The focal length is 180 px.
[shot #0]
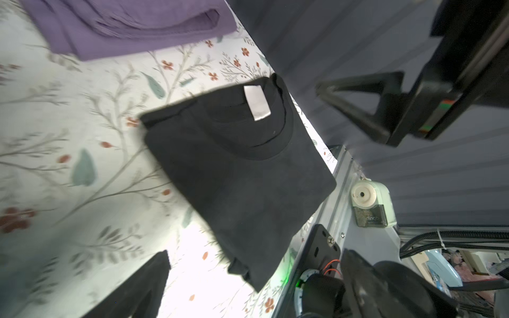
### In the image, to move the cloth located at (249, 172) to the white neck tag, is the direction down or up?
up

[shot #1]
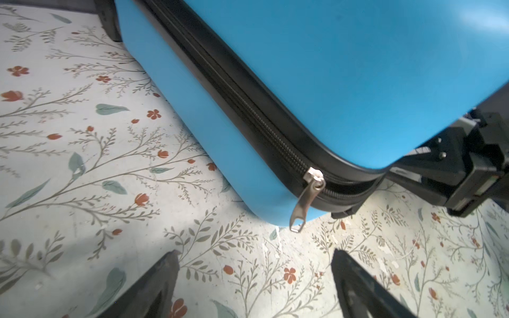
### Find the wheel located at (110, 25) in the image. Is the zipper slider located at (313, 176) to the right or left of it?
right

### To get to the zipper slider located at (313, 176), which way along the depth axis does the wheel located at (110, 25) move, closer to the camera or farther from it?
closer

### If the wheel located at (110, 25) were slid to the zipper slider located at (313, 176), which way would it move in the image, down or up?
down

